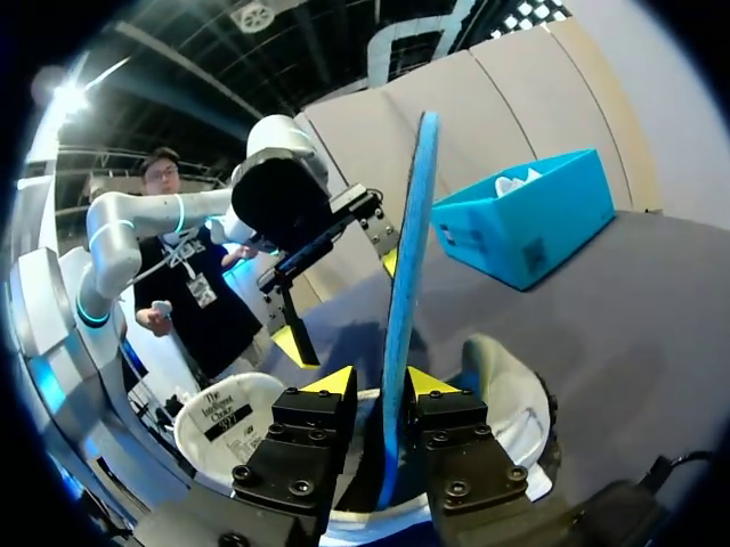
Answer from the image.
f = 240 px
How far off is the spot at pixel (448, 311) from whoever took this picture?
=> Somewhere near 0.38 m.
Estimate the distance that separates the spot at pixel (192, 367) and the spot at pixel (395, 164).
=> I get 3.15 m.
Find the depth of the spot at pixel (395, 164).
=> About 1.58 m.
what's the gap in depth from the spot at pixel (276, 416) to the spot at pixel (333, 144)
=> Approximately 1.37 m.
